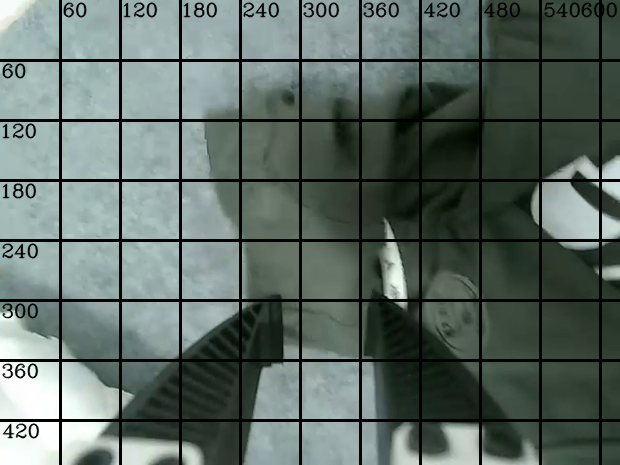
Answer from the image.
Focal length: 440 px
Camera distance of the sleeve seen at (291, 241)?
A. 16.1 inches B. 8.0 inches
B. 8.0 inches
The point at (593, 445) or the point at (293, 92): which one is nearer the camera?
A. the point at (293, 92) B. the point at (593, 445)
B. the point at (593, 445)
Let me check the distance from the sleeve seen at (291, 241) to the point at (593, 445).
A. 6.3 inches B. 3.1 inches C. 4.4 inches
A. 6.3 inches
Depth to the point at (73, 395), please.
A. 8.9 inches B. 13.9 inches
A. 8.9 inches
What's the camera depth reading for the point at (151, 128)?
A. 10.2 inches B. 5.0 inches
A. 10.2 inches
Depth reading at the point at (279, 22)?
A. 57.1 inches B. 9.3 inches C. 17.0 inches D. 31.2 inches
B. 9.3 inches
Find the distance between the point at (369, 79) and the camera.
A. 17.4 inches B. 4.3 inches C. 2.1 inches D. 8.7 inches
D. 8.7 inches
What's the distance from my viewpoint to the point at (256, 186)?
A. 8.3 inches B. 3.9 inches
A. 8.3 inches
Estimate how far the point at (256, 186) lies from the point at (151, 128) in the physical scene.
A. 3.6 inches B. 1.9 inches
A. 3.6 inches
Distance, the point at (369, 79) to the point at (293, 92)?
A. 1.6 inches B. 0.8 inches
A. 1.6 inches
